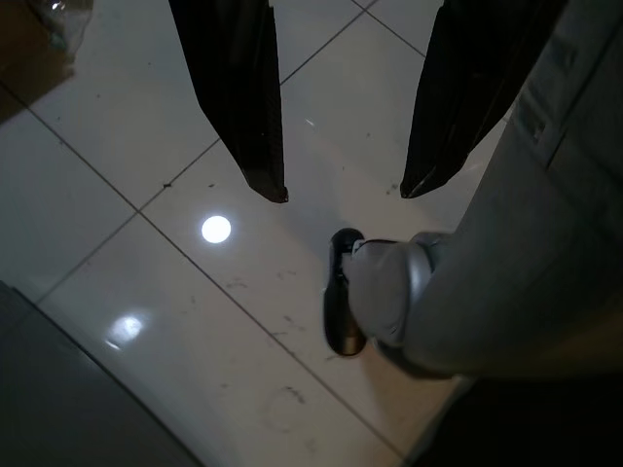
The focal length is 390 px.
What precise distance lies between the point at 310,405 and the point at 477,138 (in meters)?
0.598

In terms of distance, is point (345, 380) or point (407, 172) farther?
point (345, 380)

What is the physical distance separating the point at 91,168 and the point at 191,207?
0.594ft

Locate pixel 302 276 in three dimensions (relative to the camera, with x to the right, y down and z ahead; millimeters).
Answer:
(-16, 61, 643)

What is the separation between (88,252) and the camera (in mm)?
606

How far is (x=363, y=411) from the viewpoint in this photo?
60.7 cm

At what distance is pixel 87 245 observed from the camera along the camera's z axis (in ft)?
1.996

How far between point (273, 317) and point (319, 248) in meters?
0.137

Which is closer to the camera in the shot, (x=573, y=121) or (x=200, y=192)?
(x=573, y=121)

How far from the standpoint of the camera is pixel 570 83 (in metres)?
0.123

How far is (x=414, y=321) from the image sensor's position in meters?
0.245

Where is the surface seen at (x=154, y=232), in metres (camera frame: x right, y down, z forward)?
(-0.259, -0.013, 0.634)

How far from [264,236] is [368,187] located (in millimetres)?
202

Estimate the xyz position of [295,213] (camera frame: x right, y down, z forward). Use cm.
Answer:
(-2.8, -4.5, 66.0)

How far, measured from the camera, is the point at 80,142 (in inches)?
25.56

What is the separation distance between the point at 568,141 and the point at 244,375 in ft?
1.844

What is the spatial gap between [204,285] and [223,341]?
0.093 metres

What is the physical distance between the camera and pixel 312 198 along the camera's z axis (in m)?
0.670

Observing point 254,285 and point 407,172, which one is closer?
point 407,172

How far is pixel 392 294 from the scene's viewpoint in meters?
0.280

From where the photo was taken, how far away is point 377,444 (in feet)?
1.958
